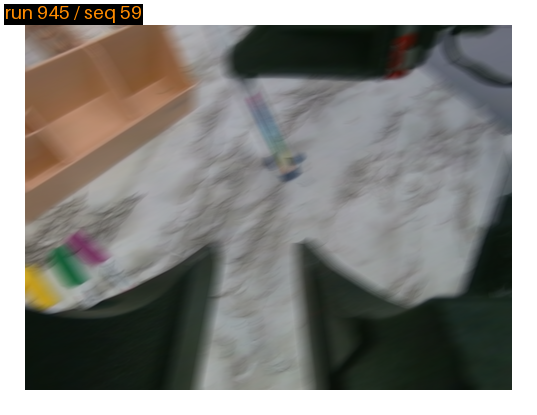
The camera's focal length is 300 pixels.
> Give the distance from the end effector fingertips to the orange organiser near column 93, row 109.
27.9 cm in a straight line.
